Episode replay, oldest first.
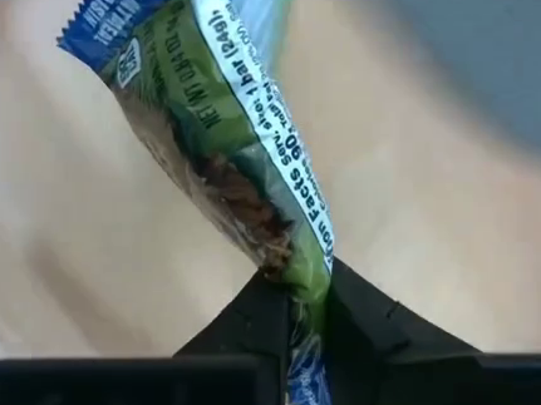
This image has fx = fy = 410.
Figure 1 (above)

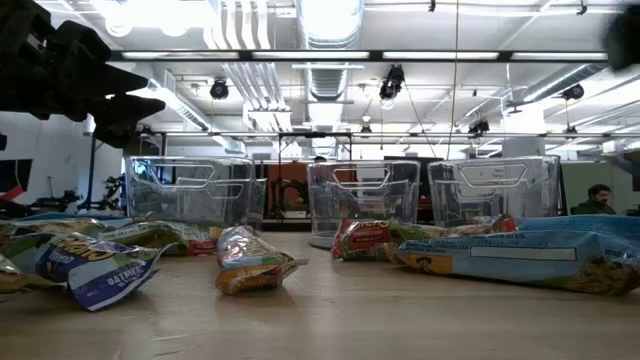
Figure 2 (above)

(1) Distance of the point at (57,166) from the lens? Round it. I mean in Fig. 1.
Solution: 15 centimetres
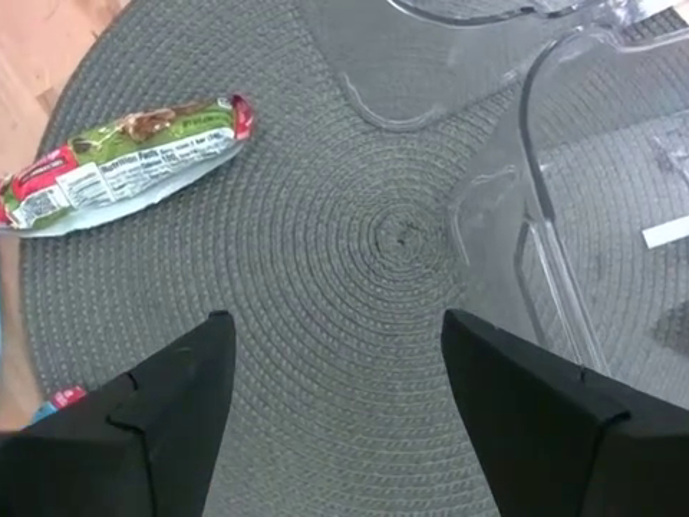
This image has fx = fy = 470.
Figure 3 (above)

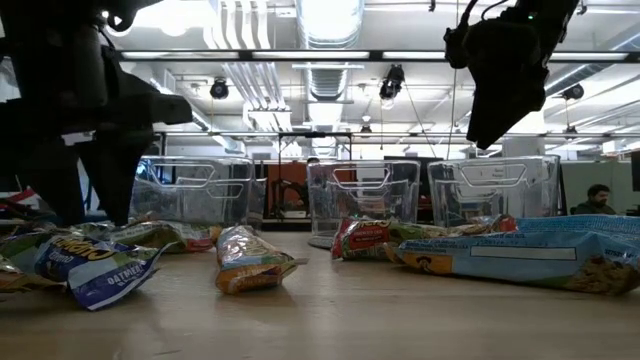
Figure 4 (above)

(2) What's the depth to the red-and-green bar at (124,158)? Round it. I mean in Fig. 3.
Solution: 21 centimetres
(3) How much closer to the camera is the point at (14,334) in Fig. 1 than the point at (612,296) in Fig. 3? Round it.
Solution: 7 centimetres
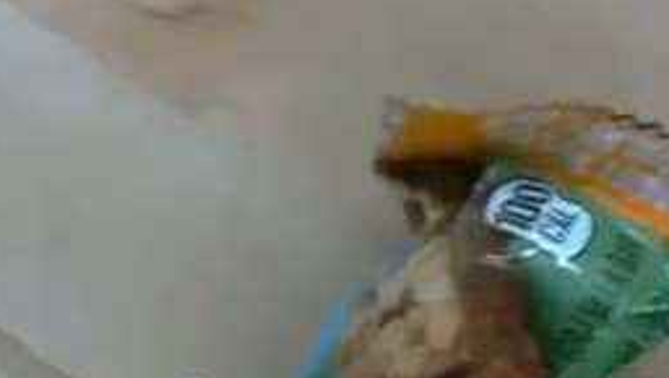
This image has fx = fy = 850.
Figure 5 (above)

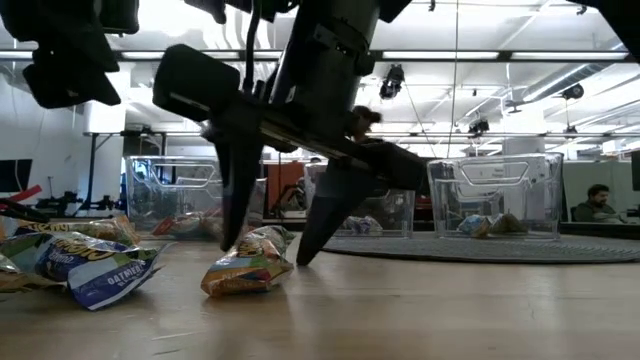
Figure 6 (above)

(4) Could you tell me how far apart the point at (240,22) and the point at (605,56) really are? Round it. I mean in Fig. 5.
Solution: 4 centimetres
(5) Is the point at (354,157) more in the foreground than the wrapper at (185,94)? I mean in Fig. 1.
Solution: No
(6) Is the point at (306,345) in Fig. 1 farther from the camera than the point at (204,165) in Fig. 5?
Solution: No
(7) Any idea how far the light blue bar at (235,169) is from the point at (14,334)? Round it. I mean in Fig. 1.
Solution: 14 centimetres
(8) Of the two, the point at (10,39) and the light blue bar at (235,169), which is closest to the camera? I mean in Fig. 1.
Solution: The light blue bar at (235,169)
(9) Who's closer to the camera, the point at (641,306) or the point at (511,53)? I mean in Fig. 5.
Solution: The point at (641,306)
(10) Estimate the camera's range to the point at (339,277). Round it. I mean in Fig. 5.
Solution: 11 centimetres
